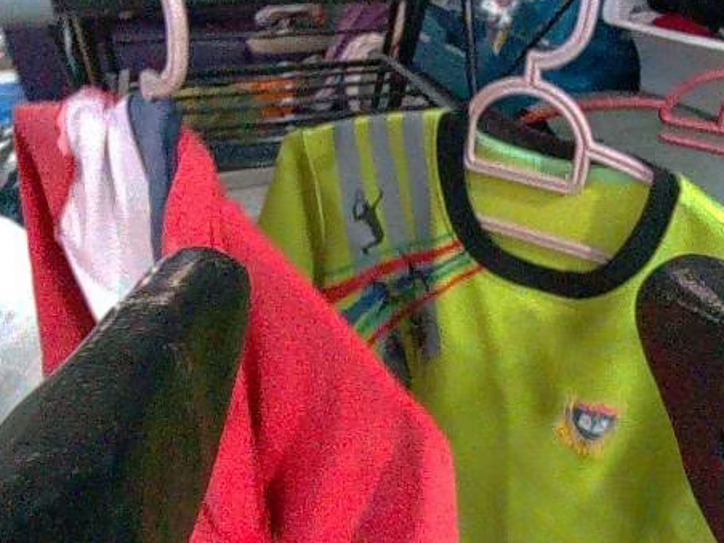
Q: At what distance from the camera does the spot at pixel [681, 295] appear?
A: Roughly 0.091 m from the viewpoint.
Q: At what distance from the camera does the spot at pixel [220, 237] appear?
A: Roughly 0.332 m from the viewpoint.
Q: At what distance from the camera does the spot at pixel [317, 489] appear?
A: Roughly 0.366 m from the viewpoint.
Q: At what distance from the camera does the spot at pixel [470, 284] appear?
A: Roughly 0.434 m from the viewpoint.
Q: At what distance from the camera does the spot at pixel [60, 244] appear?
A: Roughly 0.408 m from the viewpoint.
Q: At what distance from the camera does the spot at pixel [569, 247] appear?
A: Roughly 0.395 m from the viewpoint.
